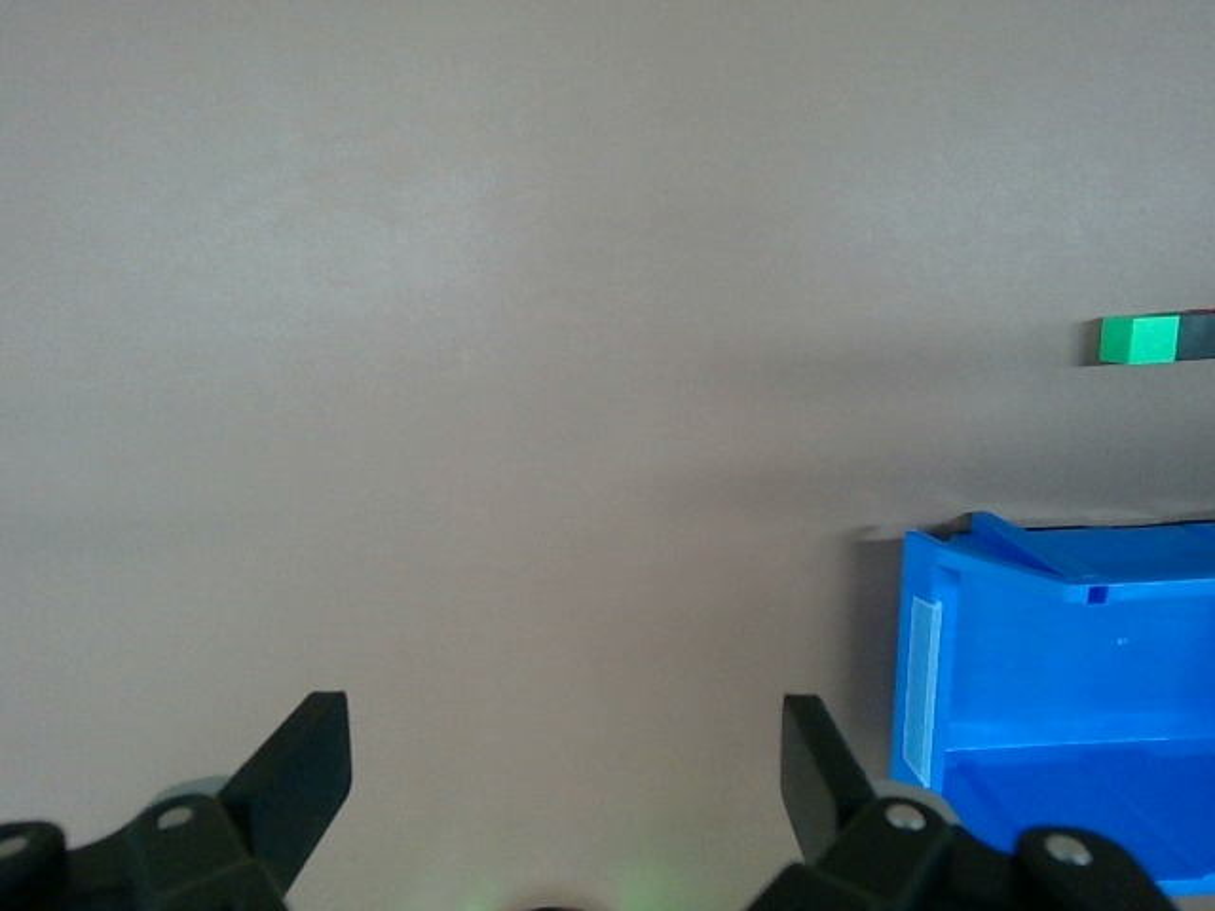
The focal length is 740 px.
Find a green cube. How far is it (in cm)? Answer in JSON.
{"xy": [1132, 340], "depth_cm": 54.8}
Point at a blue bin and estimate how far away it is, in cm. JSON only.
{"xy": [1056, 691], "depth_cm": 64.0}
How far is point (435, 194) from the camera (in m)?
0.546
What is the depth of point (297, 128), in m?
0.535
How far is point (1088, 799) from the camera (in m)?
0.597
